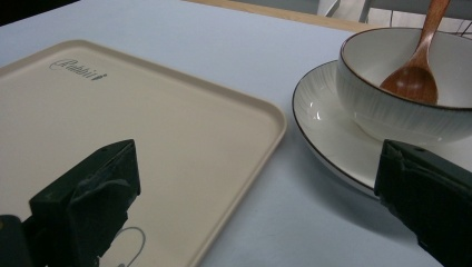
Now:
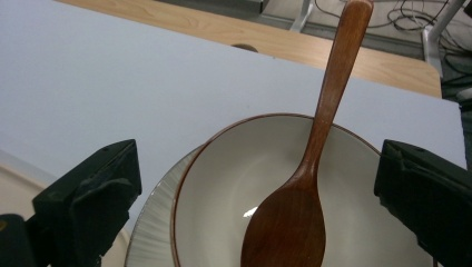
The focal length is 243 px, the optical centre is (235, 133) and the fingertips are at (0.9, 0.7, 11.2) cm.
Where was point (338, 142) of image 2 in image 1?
[442, 43]
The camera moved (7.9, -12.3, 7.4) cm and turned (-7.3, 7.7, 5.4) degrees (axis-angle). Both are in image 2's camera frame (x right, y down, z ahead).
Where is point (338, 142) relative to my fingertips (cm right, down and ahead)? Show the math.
In image 1: (442, 43)
Lens distortion: small
With the camera's turn undone = (442, 43) rotated by (7.3, -7.7, -5.4) degrees = (391, -1)
Disparity in y = -1 - 142 = -143 px
Pixels from centre = -1 - 133 = -134 px
Depth = (focal length × move down - pixels from centre × move ahead) / disparity = (243 × (-12.3) - (-134) × 7.4) / (-143) = (-2988.9 - (-991.6)) / (-143) = -1997.3 / (-143) = 14.0 cm
Right of the camera = (x - centre x) × depth / focal length = (338 - 235) × 14.0 / 243 = 5.9 cm
Down from the camera = (y - centre y) × depth / focal length = (142 - 133) × 14.0 / 243 = 0.5 cm
From the fingertips = (right, down, depth) - fingertips = (5.9, 0.5, 14.0) - (0.9, 0.7, 11.2) = (5.0, -0.2, 2.8) cm
If I closed now, would that point be between the fingertips? no
